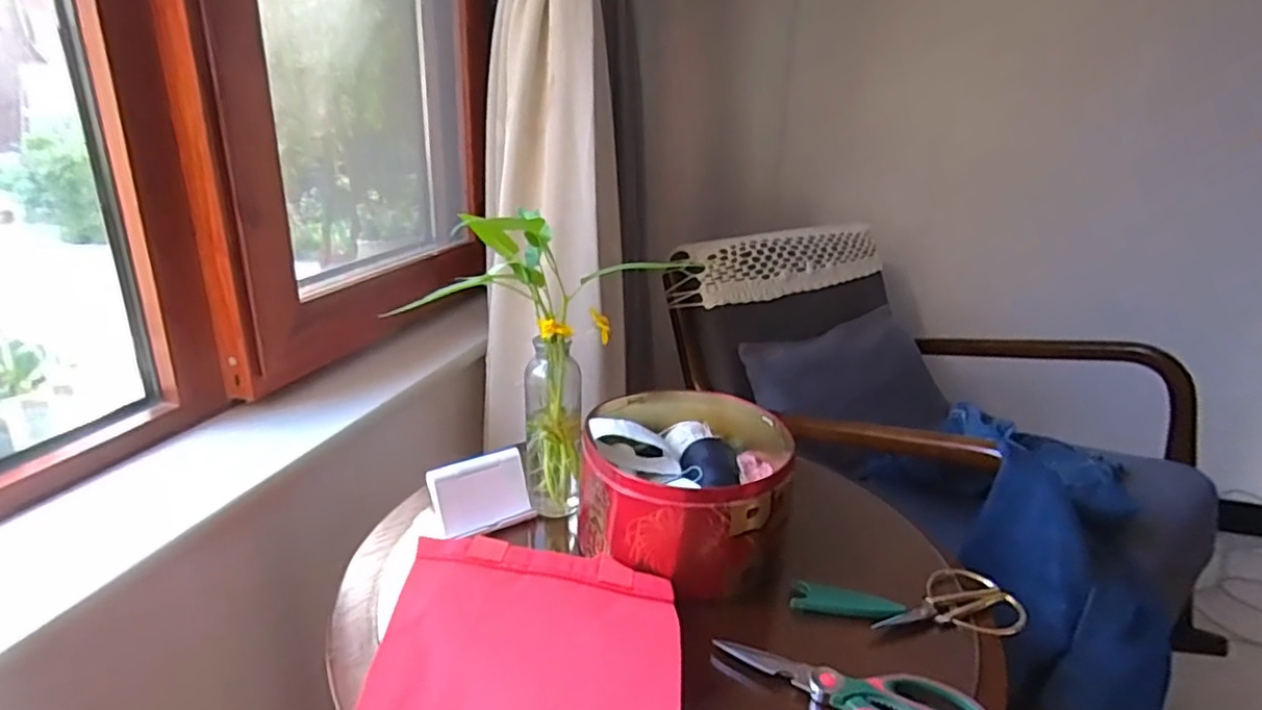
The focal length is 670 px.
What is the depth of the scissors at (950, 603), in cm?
58.7
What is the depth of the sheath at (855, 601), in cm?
59.2
